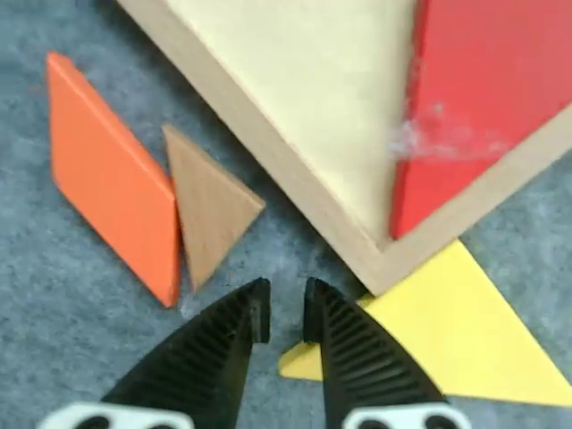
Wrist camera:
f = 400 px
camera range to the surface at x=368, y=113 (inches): 4
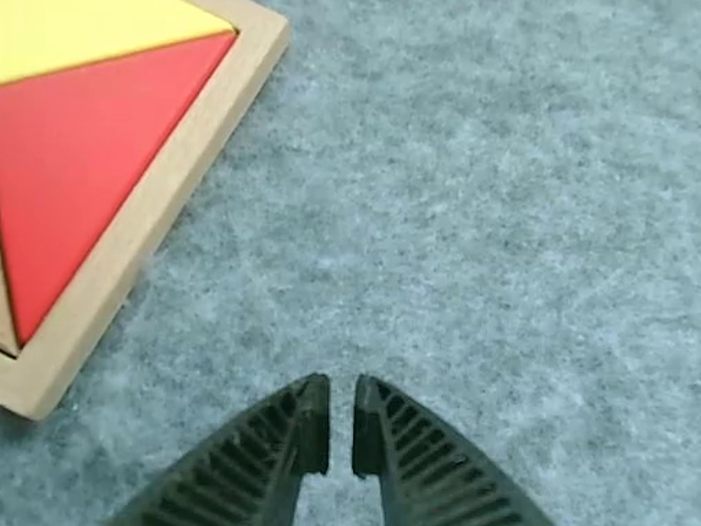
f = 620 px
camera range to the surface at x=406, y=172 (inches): 7
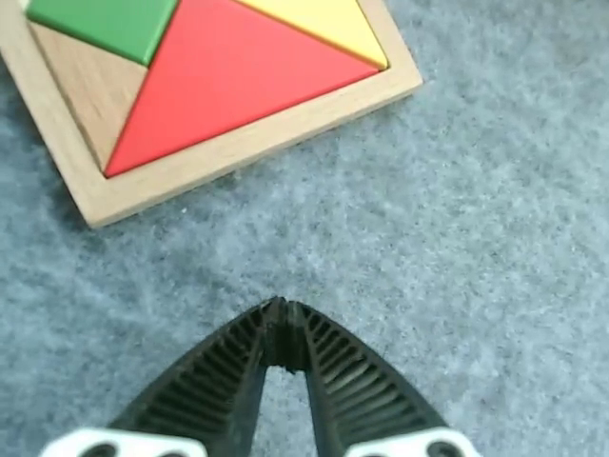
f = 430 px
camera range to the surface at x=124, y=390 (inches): 5
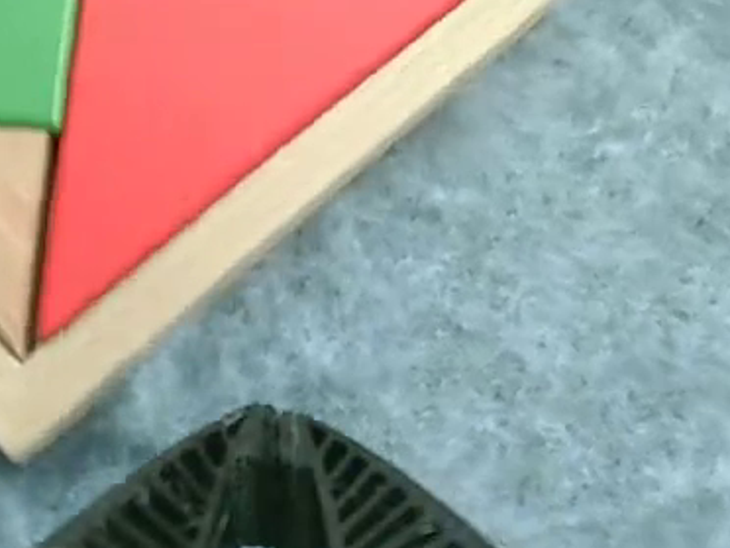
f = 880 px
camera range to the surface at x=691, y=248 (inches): 6
